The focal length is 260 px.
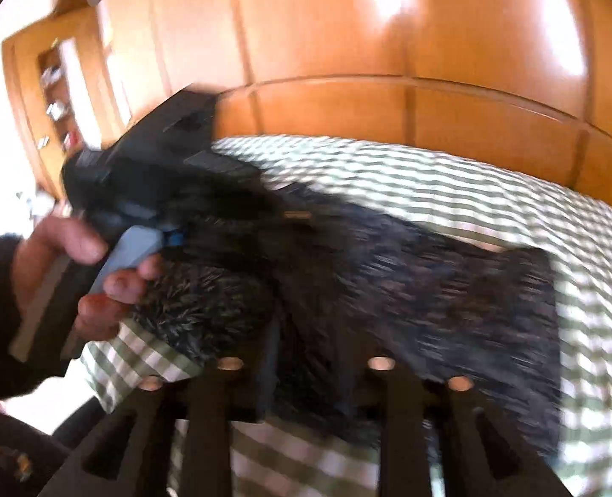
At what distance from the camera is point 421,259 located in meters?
0.217

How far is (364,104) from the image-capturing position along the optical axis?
1.622 feet

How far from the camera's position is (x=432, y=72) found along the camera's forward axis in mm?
375

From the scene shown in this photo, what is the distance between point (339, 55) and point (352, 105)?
0.388 feet

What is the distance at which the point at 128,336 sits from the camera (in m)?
0.212

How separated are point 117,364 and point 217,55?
2.464 ft

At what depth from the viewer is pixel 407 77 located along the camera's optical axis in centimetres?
41.0

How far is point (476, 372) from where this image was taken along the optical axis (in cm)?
13.6

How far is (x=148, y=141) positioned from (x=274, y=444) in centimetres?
18.8

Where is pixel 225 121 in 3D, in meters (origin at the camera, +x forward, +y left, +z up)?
(0.705, 0.244, 0.387)

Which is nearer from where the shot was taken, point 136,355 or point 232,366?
point 232,366

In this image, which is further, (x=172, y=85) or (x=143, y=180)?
(x=172, y=85)

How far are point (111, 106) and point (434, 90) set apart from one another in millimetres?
2645

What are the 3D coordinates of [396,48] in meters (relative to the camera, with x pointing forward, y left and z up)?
(0.378, -0.175, 0.389)

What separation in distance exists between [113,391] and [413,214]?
0.373 m

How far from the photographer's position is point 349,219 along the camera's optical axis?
1.258ft

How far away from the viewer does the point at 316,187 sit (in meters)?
0.370

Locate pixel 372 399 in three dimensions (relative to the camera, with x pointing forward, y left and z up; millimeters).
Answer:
(66, -20, -44)

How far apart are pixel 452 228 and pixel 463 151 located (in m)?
0.296

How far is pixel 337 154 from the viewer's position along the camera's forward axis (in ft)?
1.491

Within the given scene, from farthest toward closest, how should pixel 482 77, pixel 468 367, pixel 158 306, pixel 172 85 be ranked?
pixel 172 85, pixel 482 77, pixel 158 306, pixel 468 367

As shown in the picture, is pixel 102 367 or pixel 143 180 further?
pixel 102 367

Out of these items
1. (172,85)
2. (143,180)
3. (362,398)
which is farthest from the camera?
(172,85)
